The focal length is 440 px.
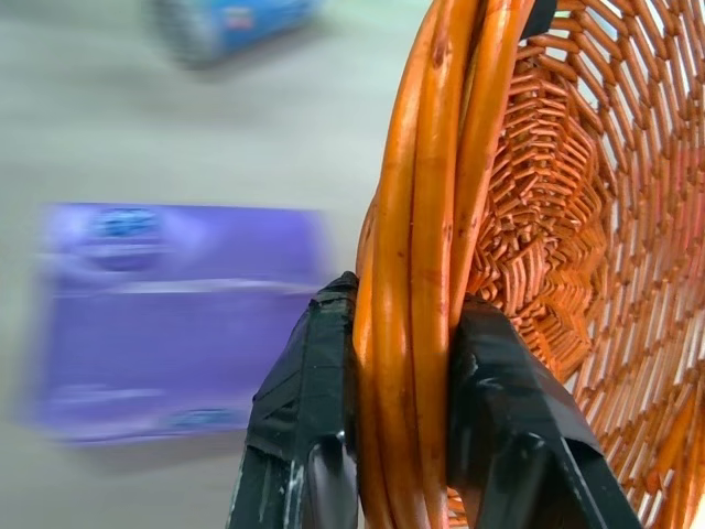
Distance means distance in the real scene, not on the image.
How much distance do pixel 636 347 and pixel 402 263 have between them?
0.564ft

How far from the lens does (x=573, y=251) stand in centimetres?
19.9

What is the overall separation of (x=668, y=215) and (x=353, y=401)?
0.187 m

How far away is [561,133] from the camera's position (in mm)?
180

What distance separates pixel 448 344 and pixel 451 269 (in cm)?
1.2

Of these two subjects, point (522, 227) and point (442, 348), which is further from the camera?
point (522, 227)

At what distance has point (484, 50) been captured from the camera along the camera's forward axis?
6.5 centimetres

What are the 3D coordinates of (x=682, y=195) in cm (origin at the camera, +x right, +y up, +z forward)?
(14.0, 2.9, 17.9)

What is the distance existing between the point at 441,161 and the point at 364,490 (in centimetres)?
5.3

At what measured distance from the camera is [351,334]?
0.070 meters

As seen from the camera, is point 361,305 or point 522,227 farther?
point 522,227

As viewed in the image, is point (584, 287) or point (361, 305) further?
point (584, 287)

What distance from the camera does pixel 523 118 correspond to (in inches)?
6.59

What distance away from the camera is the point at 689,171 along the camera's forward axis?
17.7cm

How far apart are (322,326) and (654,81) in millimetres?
176

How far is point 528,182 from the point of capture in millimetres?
187

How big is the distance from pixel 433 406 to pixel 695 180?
18.0 cm

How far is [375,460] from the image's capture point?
6.8cm

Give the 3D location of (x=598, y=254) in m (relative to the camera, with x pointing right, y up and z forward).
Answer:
(0.115, 0.005, 0.196)

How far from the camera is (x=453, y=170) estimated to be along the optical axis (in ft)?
0.210

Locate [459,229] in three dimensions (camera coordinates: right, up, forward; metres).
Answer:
(0.018, 0.005, 0.067)
